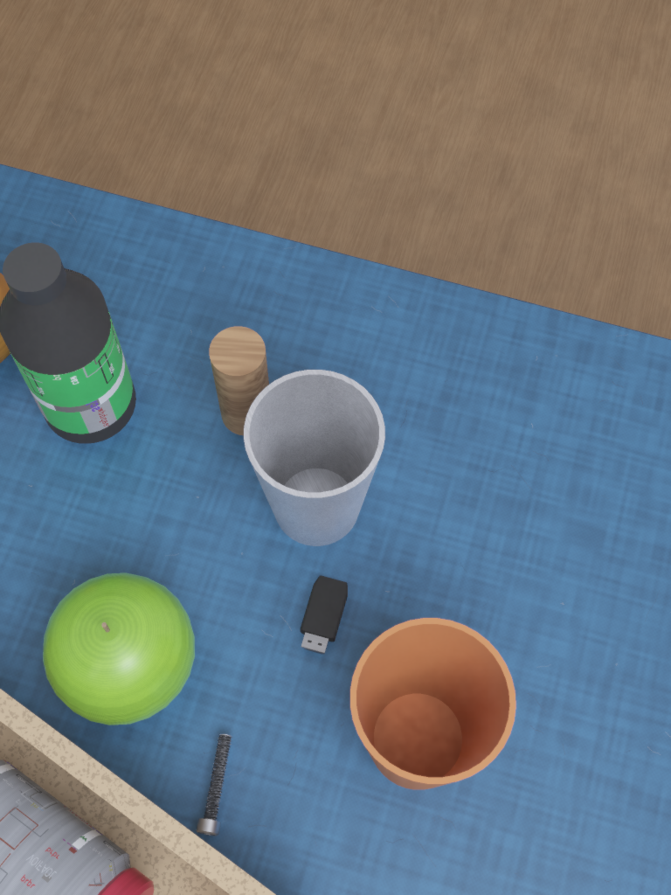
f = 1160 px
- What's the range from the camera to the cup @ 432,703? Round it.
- Along the camera's viewing axis, the cup @ 432,703 is 26 inches out.
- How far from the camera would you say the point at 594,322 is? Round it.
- The scene depth at the point at 594,322 is 30 inches.
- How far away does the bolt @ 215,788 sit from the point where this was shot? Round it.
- The photo places the bolt @ 215,788 at a depth of 25 inches.
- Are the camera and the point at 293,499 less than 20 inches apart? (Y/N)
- N
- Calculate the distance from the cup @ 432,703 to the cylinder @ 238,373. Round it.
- The real-world distance between the cup @ 432,703 and the cylinder @ 238,373 is approximately 9 inches.
